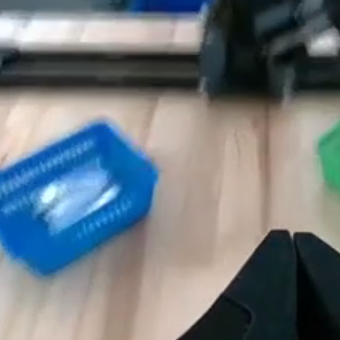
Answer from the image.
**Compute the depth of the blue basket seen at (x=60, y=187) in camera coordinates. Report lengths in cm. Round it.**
Approximately 57 cm

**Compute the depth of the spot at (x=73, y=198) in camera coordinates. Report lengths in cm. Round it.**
Approximately 56 cm

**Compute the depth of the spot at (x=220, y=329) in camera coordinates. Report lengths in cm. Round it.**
Approximately 7 cm

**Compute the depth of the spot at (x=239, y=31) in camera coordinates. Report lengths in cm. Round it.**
Approximately 63 cm

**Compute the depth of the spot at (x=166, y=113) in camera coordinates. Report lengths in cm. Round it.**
Approximately 67 cm

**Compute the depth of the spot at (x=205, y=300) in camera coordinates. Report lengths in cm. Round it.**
Approximately 48 cm

